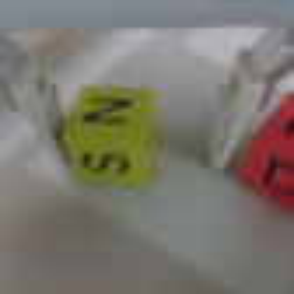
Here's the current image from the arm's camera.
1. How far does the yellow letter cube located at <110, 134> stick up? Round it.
3 cm
